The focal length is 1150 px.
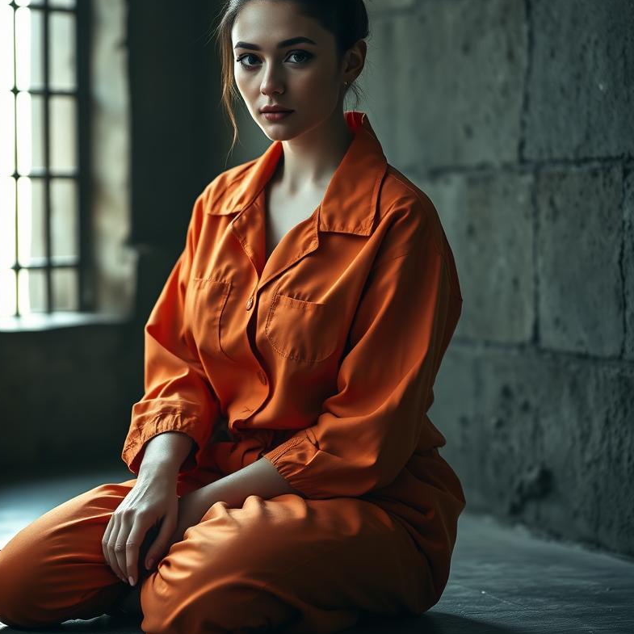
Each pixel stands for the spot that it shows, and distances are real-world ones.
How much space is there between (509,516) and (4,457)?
6.81 feet

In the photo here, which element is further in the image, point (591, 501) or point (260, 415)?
point (591, 501)

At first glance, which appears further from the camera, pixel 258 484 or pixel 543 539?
pixel 543 539

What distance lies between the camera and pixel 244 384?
8.55 ft

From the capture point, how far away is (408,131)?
410 cm

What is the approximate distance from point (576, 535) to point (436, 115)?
147cm

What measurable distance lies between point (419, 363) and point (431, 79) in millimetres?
1848

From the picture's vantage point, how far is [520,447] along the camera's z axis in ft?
12.2

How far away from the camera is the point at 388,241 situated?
2.46m

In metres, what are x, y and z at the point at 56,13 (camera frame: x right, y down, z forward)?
(-1.14, -1.33, 4.95)

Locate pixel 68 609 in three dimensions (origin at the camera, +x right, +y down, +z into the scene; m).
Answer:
(-0.53, 0.63, 2.47)

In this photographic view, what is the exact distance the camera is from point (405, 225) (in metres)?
2.45

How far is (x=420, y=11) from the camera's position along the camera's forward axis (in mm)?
4011

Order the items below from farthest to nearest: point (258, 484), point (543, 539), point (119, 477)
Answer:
1. point (119, 477)
2. point (543, 539)
3. point (258, 484)

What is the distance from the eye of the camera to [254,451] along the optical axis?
2564mm

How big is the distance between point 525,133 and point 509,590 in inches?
56.6

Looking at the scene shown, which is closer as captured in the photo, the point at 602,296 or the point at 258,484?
the point at 258,484

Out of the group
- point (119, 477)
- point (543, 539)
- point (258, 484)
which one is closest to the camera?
point (258, 484)

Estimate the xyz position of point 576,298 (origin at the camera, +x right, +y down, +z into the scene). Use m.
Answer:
(0.78, -0.06, 3.49)

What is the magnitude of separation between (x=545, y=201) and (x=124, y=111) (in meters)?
2.14

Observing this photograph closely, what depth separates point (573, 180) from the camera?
347cm

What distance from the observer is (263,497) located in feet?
7.98

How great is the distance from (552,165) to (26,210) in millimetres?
2419
